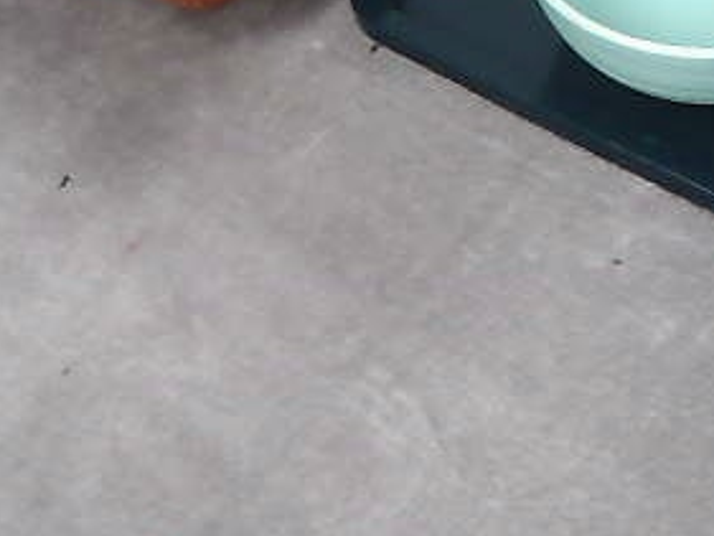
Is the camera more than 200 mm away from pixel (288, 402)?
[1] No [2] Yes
[2] Yes
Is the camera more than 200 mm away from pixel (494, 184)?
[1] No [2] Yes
[2] Yes
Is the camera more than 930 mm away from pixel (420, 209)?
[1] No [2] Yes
[1] No
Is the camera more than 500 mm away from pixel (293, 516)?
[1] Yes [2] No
[2] No
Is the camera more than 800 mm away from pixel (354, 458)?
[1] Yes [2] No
[2] No
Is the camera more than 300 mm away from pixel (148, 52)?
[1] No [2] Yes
[2] Yes
